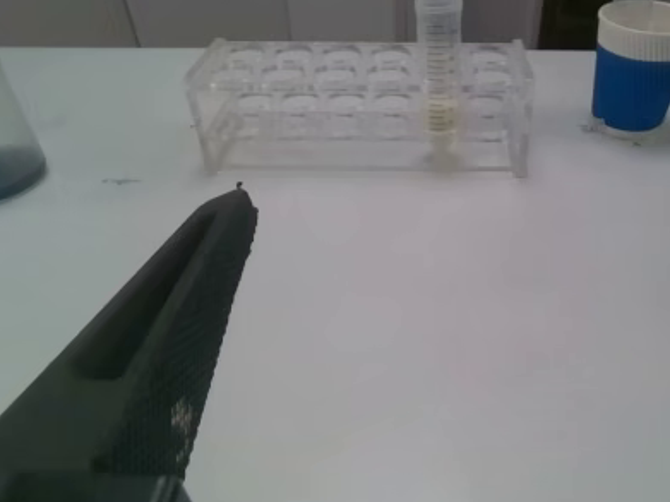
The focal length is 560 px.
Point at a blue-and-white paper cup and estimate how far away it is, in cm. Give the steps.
Location: (631, 64)
Endpoints: (644, 131), (653, 0)
Span in the image = √((653 − 644)² + (131 − 0)²) = 131 px
True span ≈ 10.3 cm
Distance = focal length × true span ÷ span in the image = 560 × 10.3 ÷ 131 = 44.0 cm
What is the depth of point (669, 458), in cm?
24.6
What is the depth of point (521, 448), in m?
0.250
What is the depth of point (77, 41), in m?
1.347
